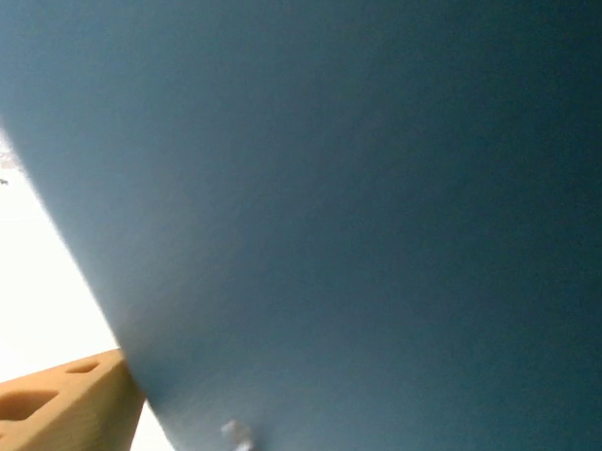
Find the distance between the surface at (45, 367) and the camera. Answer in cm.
28.7 cm
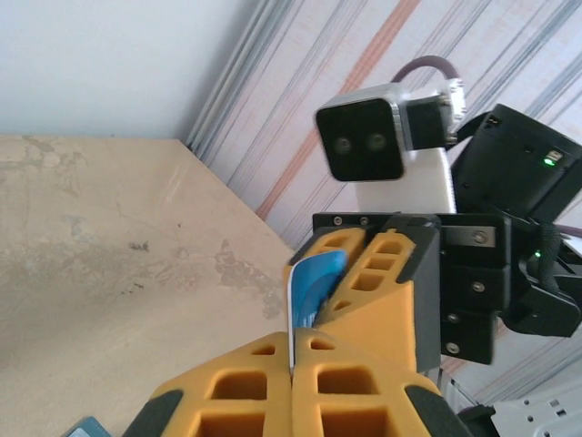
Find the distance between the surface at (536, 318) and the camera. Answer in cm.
23.0 cm
